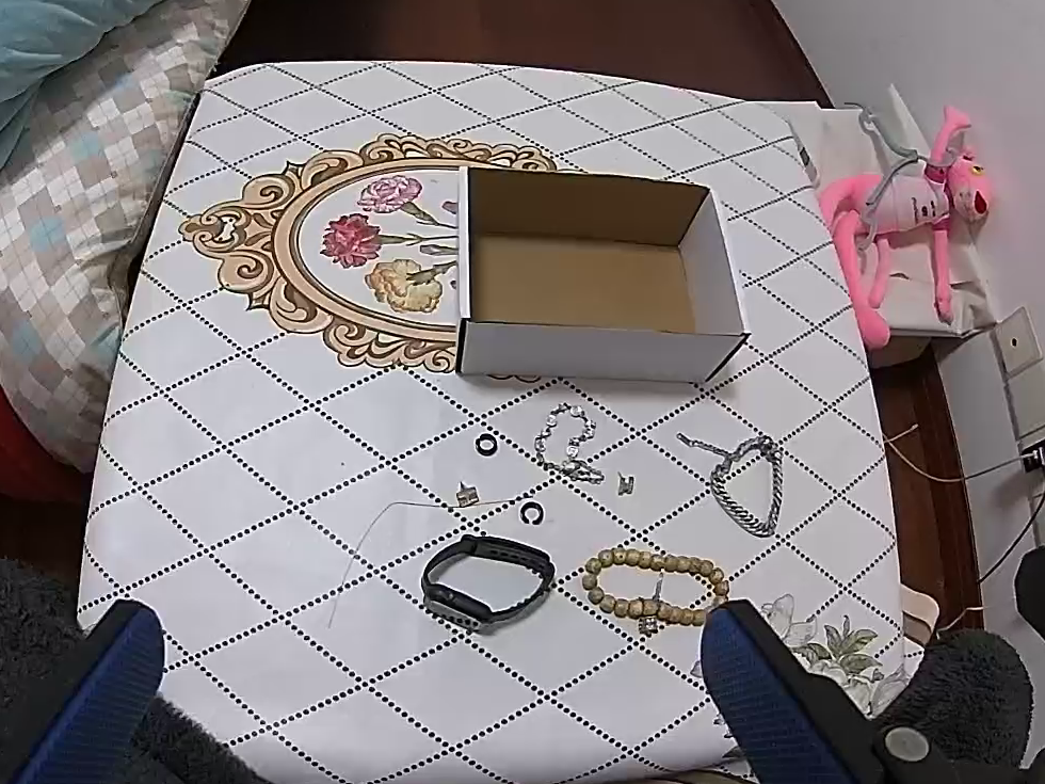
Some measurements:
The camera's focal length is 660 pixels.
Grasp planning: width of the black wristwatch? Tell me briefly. roughly 7.1 cm
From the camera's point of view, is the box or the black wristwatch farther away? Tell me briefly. The box is further.
